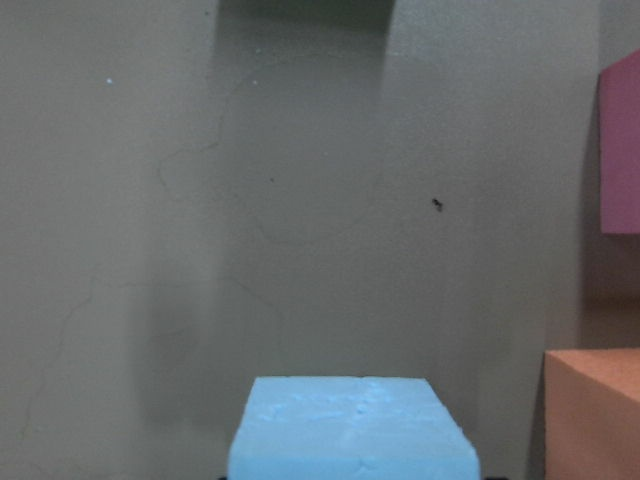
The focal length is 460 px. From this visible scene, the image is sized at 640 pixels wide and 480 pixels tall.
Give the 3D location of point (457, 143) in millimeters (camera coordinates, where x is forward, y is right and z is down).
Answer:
(169, 50, -35)

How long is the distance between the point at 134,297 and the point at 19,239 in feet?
0.15

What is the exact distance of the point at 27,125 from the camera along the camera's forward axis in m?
0.17

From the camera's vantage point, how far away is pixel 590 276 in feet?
0.56

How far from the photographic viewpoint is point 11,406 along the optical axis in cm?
16.8

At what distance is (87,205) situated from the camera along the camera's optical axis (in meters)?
0.17

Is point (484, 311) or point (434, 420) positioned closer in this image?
point (434, 420)

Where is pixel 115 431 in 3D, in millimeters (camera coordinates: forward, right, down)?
(169, -75, 71)

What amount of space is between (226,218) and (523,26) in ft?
0.42

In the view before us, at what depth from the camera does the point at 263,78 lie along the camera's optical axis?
167mm

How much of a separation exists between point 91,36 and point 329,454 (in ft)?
0.53

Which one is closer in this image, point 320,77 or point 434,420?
point 434,420

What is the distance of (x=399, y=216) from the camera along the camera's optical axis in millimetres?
169

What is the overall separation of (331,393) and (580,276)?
101 millimetres

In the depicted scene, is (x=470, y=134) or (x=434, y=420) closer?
(x=434, y=420)

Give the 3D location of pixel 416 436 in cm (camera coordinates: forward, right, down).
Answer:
(12.3, 2.6, 5.3)

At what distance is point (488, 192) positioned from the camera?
0.555 feet

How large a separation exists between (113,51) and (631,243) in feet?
0.66

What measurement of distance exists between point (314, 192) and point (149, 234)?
0.203 ft

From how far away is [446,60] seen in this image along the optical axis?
0.551 feet

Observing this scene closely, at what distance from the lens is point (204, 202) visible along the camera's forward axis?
0.550ft
